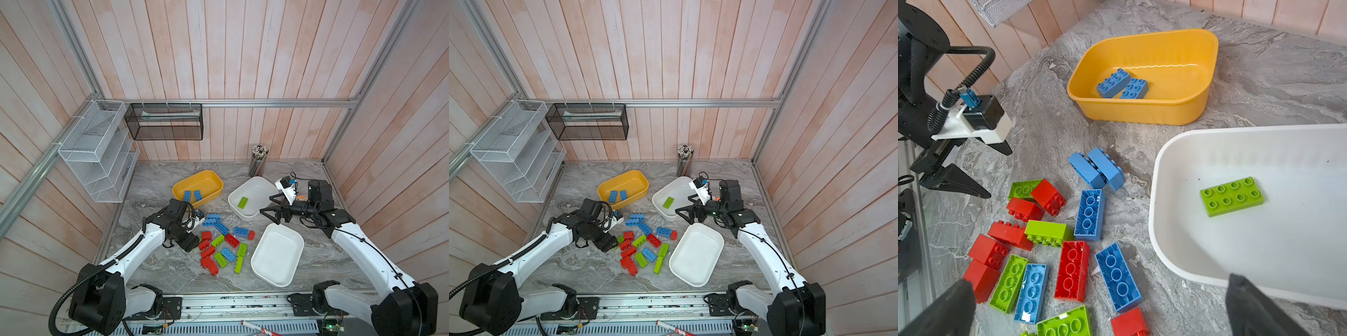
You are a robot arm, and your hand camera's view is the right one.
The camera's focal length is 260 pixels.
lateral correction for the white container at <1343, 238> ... Right.
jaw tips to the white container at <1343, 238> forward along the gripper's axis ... 127 mm.
